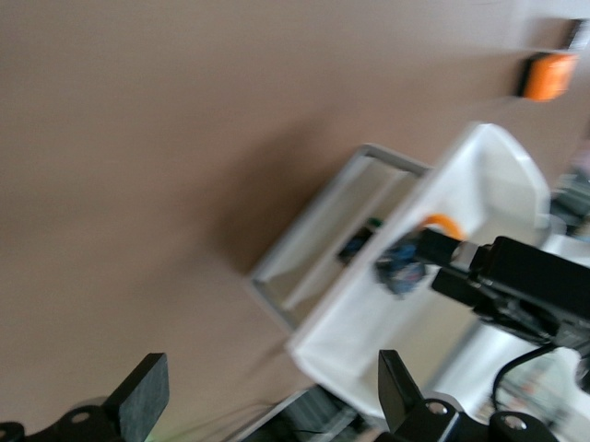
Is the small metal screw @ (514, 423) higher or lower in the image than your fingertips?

lower

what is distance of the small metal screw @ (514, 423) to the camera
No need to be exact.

94 millimetres

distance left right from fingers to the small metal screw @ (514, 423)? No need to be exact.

right: 68 millimetres

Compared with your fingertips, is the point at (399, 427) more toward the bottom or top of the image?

bottom

